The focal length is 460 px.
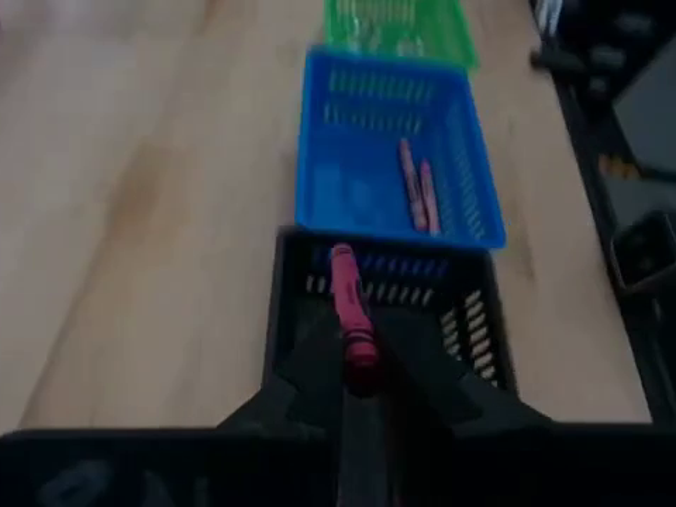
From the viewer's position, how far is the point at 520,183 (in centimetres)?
35.7

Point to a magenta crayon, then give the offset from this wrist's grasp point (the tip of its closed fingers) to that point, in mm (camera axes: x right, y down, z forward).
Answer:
(349, 306), offset (-3, -7, 0)

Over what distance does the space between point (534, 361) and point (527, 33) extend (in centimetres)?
36.8

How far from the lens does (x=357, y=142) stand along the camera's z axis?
13.46 inches

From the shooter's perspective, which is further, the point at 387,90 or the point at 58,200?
the point at 387,90

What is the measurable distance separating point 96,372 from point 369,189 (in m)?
0.202

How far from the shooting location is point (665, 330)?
292mm

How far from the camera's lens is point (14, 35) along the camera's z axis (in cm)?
33.9

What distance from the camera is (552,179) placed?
0.367m

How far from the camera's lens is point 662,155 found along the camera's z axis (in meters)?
1.826

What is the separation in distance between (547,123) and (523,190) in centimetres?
9.3

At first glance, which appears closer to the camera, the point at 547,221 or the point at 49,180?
the point at 49,180

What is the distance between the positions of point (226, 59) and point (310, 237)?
0.221 meters

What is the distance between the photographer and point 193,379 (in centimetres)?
23.2

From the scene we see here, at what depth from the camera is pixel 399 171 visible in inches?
13.19

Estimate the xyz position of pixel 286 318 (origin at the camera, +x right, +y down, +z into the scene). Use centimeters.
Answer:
(-2.5, 3.2, 22.4)

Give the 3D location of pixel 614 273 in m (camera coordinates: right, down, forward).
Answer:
(0.187, 0.014, 0.315)
